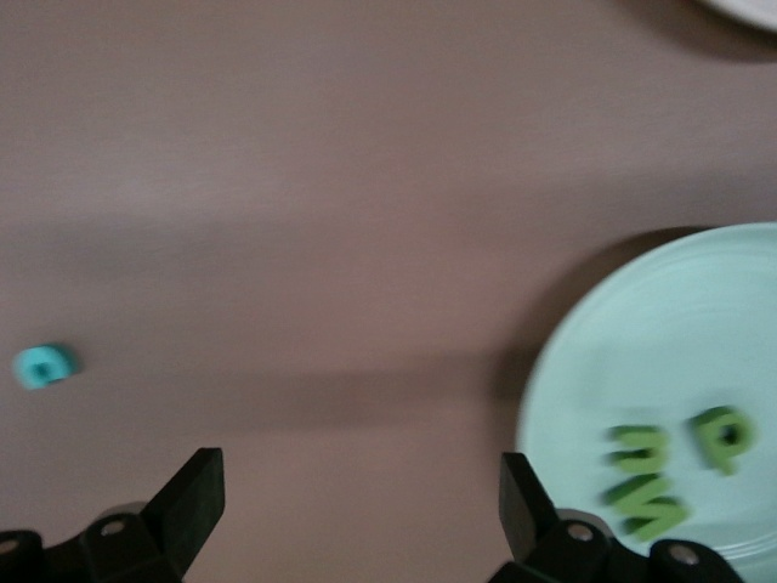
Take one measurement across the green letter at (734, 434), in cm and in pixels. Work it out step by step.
Real span ≈ 2.8 cm
Edges: (702, 451), (753, 425)
Span in pixels = √((753 - 702)² + (451 - 425)²) = 57 px
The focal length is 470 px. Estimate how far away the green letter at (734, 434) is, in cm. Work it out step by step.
Distance = focal length · real span / span in pixels = 470 · 2.8 / 57 = 23.1 cm
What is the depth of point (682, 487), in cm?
24.1
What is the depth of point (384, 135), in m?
0.223
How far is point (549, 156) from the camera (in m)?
0.221
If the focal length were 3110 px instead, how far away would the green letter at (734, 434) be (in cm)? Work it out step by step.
Distance = focal length · real span / span in pixels = 3110 · 2.8 / 57 = 152.8 cm
